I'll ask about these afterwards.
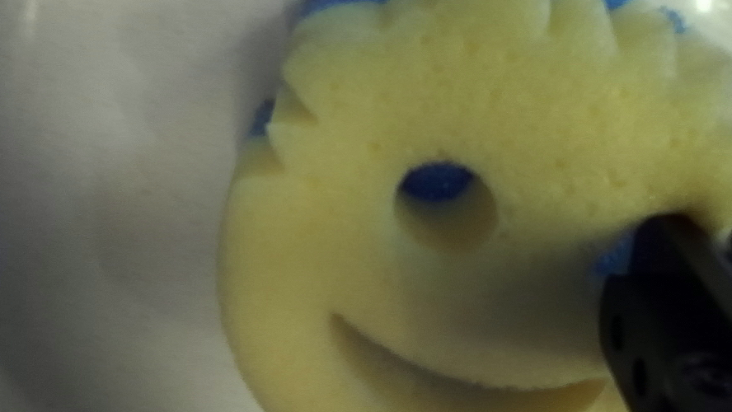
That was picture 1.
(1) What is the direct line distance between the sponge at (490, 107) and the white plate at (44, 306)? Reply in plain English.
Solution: The straight-line distance between the sponge at (490, 107) and the white plate at (44, 306) is 0.106m.
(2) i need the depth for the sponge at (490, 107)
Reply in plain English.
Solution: From the viewpoint of this photo, the sponge at (490, 107) is 0.140m away.
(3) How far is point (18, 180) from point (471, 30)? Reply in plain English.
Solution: The estimated distance from point (471, 30) to point (18, 180) is 0.094m.
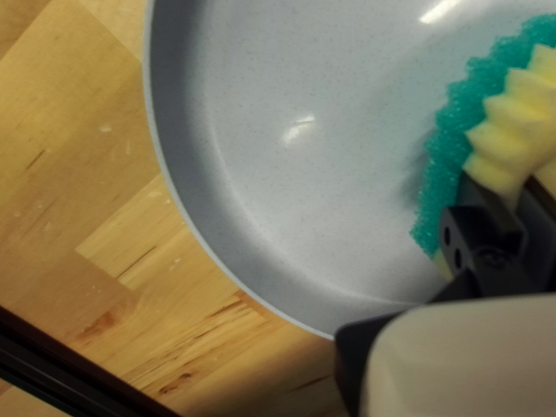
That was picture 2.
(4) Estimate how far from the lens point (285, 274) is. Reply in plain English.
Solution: The estimated depth of point (285, 274) from the camera is 0.216m.
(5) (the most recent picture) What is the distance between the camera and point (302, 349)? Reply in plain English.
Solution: Point (302, 349) is at a depth of 0.256m.
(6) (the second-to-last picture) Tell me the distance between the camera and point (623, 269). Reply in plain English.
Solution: By my estimate, point (623, 269) is 0.150m from the camera.
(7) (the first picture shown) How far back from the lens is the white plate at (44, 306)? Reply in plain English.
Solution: Seen from the camera, the white plate at (44, 306) lies at a depth of 0.185m.
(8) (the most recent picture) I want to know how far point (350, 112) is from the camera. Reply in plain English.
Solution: Along the camera's viewing axis, point (350, 112) is 0.180m out.
